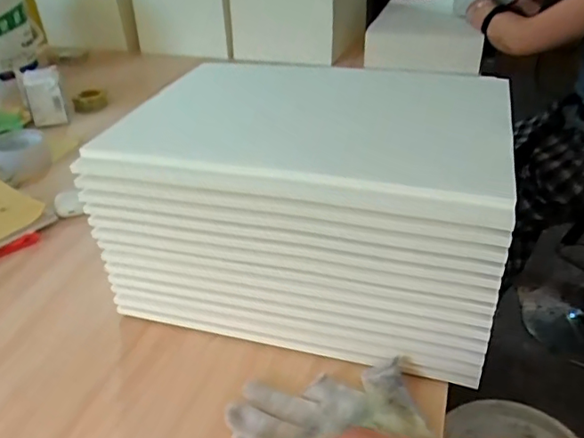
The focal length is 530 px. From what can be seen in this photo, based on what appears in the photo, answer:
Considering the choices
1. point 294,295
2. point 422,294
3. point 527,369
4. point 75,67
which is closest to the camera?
point 422,294

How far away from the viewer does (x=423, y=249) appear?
0.412 meters

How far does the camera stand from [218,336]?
21.50 inches

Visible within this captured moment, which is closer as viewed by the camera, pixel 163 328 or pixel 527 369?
pixel 163 328

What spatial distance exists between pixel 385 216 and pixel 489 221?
0.074 m

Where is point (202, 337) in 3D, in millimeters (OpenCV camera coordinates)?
(-92, 122, 548)

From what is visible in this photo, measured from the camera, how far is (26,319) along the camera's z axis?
580 millimetres

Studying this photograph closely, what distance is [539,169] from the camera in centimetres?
126.2

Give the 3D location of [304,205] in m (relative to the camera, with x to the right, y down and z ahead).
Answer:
(0.010, -0.011, 0.422)

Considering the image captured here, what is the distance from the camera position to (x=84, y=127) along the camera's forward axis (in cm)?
111.6

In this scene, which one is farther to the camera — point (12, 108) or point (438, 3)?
point (438, 3)

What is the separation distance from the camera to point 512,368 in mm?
1553

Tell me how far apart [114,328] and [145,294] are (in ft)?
0.171

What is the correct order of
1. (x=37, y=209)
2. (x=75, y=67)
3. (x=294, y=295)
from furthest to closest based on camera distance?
(x=75, y=67), (x=37, y=209), (x=294, y=295)

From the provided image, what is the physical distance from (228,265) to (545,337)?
4.686 ft

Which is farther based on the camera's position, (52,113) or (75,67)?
(75,67)

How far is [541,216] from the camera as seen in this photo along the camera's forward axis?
123.0 centimetres

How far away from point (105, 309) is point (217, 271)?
0.159 metres

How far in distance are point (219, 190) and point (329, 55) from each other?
102.7cm

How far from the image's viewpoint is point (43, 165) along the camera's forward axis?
0.878 meters

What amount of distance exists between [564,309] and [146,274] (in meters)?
1.513

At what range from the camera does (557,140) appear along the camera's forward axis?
1.300m

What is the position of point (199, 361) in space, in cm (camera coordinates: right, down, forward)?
(-9.1, 14.1, 52.6)
